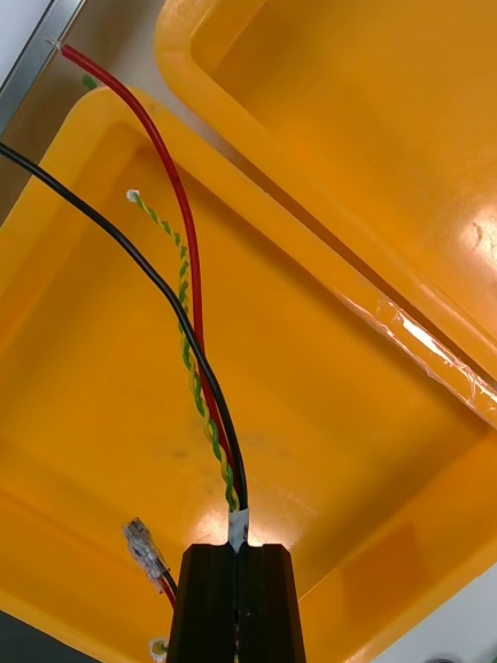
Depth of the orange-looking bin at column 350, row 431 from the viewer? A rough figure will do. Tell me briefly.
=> The orange-looking bin at column 350, row 431 sits about 13 in away.
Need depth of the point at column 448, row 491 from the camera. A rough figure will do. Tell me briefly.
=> Roughly 13 in.
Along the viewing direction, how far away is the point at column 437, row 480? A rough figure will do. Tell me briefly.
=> 13 in from the camera.
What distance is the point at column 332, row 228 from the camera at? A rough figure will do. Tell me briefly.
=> Roughly 8 in.
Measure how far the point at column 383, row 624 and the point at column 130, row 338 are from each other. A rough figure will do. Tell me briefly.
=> approx 10 in
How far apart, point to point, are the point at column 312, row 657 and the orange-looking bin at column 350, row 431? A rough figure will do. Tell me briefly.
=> Straight line: 7 in.
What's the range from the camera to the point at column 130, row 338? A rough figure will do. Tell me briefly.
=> It's about 12 in away.
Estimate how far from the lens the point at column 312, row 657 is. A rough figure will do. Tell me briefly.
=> Approximately 13 in.
